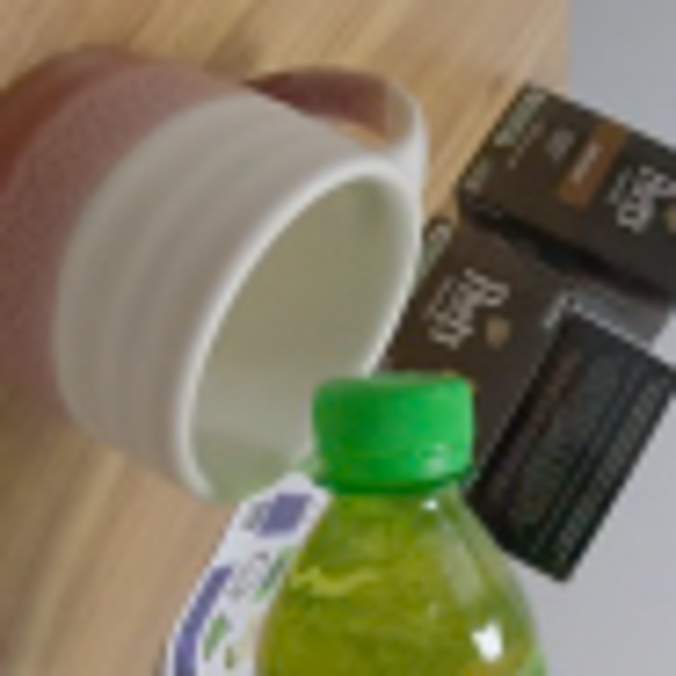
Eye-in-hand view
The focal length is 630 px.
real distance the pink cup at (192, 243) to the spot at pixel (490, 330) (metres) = 0.259
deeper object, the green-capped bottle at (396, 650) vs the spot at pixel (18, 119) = spot at pixel (18, 119)
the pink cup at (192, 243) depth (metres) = 0.091
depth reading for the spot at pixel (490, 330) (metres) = 0.329
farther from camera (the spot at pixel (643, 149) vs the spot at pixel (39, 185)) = spot at pixel (643, 149)
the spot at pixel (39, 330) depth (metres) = 0.105
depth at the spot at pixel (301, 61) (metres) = 0.199
